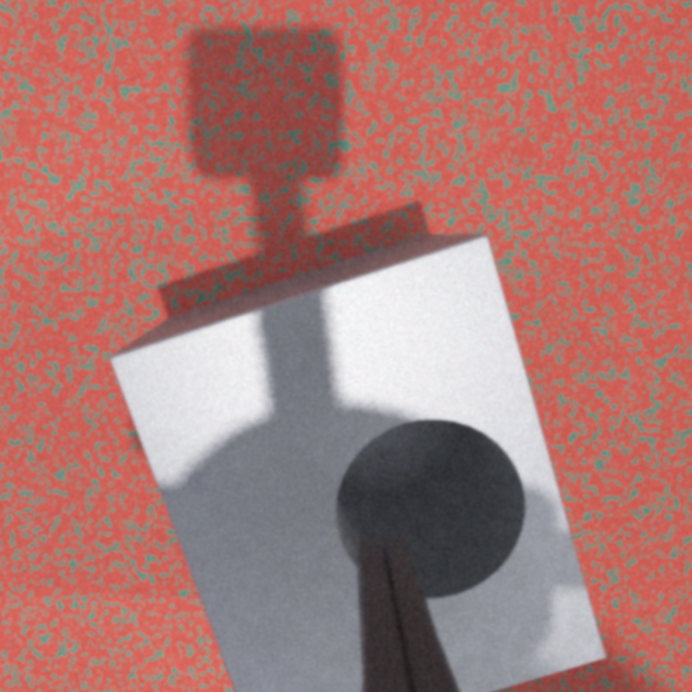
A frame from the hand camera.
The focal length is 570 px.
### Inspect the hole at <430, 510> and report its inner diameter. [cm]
3.9 cm

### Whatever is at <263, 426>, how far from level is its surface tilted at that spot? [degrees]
0°

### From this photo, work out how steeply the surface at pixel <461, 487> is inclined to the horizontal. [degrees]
90°

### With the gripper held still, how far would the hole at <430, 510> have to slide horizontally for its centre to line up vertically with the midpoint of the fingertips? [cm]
1.5 cm

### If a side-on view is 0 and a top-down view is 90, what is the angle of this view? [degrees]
78°

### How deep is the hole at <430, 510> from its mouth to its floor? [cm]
4.7 cm

